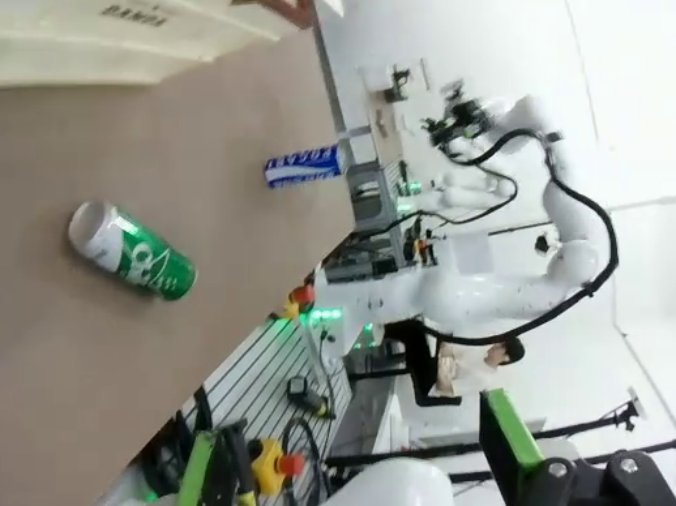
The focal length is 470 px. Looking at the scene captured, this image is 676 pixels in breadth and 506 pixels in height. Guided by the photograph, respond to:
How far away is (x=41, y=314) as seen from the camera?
326 millimetres

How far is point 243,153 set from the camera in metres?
0.727

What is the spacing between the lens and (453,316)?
1086 millimetres

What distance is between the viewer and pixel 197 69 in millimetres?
617

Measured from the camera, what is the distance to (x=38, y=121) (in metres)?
0.342

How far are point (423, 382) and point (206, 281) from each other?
3336mm

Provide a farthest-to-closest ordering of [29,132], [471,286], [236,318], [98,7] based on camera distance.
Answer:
[471,286] > [236,318] > [29,132] > [98,7]

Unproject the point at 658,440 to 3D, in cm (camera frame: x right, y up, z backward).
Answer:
(225.5, -128.2, -258.4)

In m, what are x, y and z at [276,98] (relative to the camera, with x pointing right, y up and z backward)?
(-0.120, 0.303, -0.888)

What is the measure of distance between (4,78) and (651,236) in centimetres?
488.0

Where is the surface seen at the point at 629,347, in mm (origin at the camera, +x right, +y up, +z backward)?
(2725, -855, -3765)

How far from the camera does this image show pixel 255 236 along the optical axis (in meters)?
0.720

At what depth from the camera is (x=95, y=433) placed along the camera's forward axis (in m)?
0.354

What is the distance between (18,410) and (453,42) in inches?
178.43

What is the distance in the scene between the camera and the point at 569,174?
40.40 inches

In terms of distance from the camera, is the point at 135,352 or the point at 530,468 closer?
the point at 530,468

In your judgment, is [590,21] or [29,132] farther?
[590,21]

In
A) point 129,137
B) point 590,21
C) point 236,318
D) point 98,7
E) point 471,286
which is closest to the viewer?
point 98,7

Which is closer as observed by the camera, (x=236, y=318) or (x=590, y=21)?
(x=236, y=318)

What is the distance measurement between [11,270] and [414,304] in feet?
3.106

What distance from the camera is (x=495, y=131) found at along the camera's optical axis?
1161 millimetres

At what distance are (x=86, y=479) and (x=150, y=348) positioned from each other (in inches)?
6.18

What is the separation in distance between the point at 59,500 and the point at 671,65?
195.30 inches
